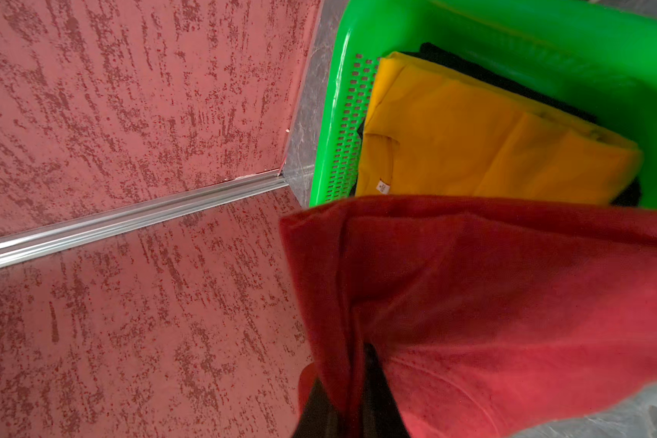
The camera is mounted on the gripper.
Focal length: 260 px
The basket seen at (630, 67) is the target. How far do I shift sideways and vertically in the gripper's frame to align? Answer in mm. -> 125 millimetres to the right, 91 millimetres up.
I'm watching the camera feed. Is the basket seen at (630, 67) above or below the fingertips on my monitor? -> Above.
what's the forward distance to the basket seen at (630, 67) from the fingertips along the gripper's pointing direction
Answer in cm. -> 6.8 centimetres.
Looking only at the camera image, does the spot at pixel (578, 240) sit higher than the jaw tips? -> Yes.
